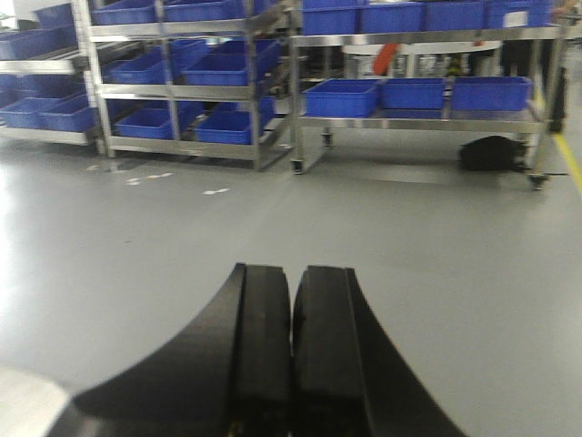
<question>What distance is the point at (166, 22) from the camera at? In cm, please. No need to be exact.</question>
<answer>Roughly 288cm from the viewpoint.</answer>
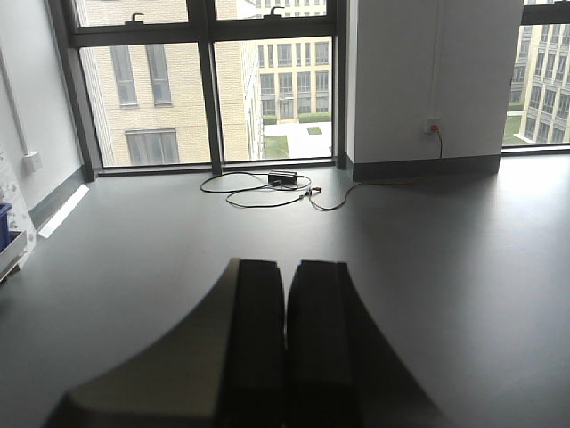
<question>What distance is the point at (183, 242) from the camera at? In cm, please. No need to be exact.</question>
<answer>Roughly 209cm from the viewpoint.</answer>
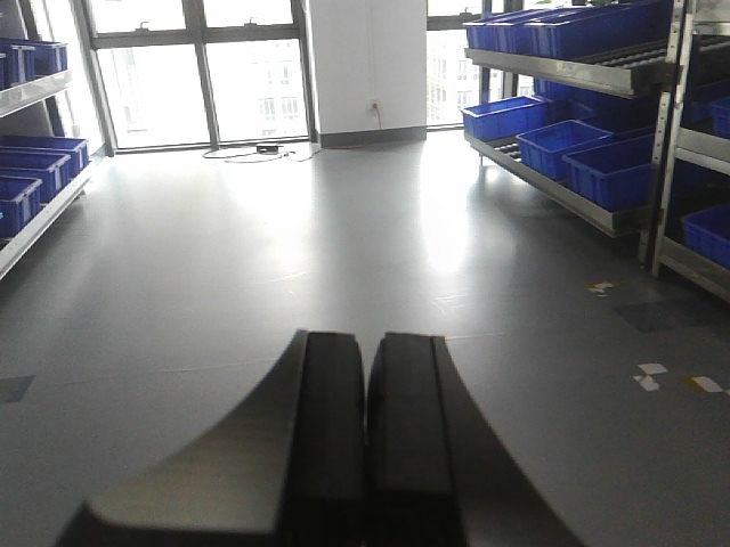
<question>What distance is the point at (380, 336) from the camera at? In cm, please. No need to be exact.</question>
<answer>Roughly 185cm from the viewpoint.</answer>
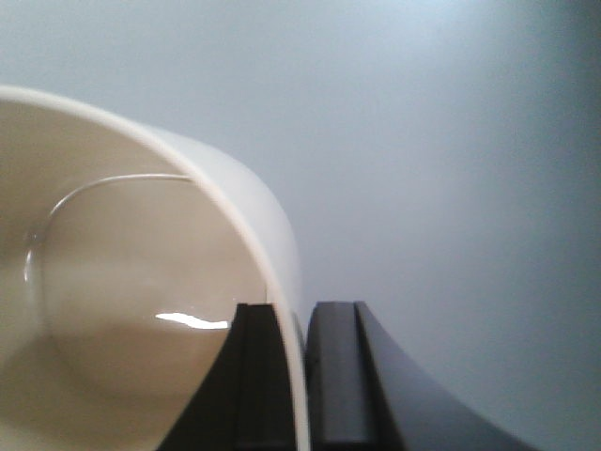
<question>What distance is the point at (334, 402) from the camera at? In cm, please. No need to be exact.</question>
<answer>Roughly 8cm from the viewpoint.</answer>
